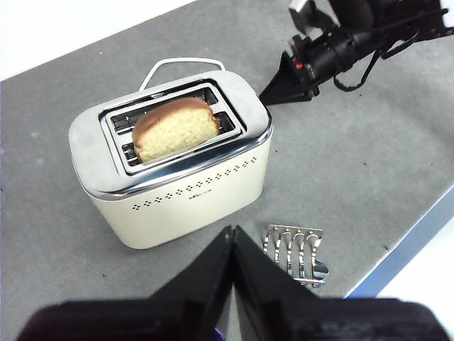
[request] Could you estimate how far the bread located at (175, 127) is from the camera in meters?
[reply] 0.373
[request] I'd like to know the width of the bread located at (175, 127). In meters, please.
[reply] 0.057
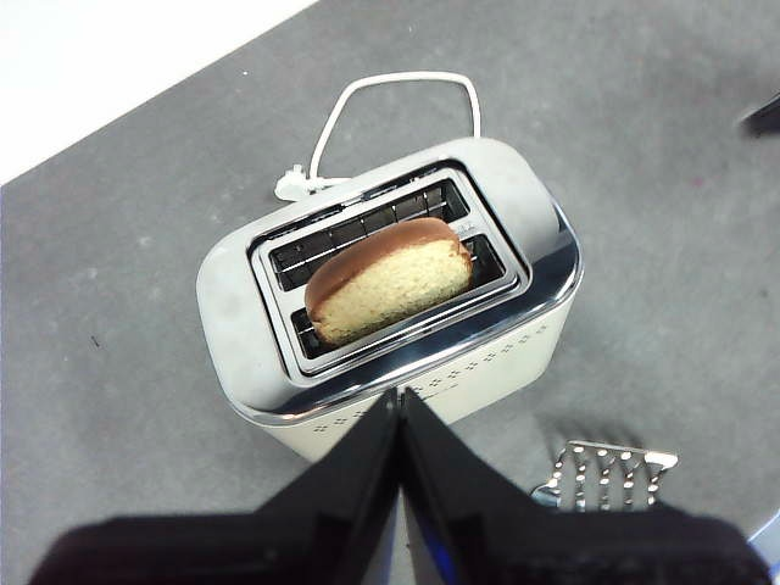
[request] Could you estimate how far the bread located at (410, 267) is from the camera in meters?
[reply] 0.327
